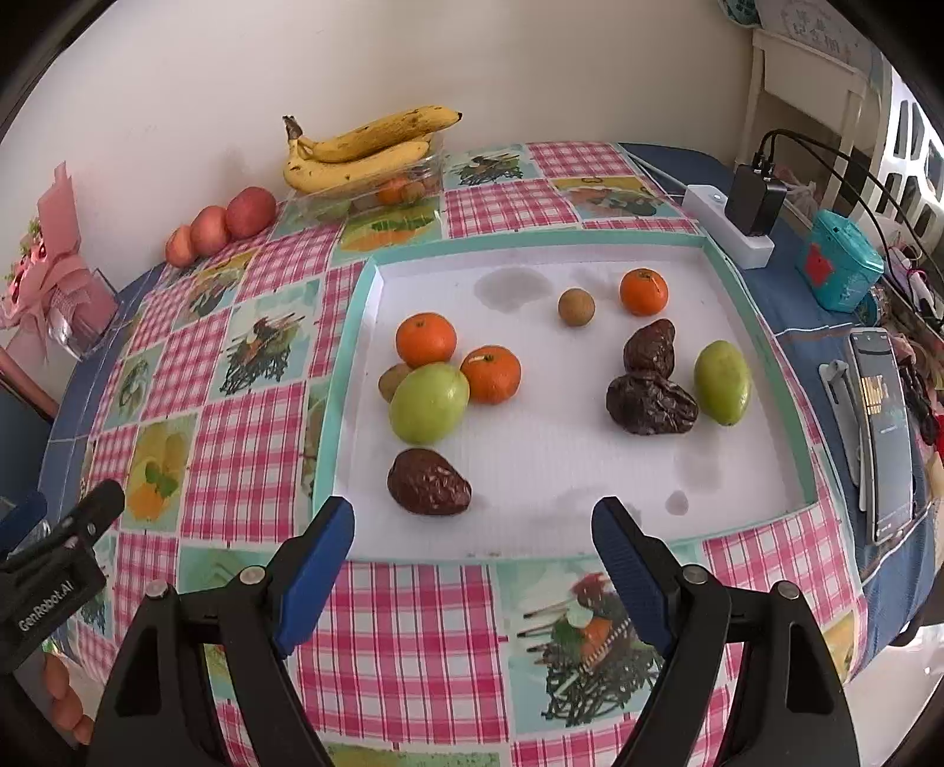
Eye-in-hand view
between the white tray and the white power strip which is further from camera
white power strip
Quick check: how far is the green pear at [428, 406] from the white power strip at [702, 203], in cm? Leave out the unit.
35.6
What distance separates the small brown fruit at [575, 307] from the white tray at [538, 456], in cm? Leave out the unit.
10.3
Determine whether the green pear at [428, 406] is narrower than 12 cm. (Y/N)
Y
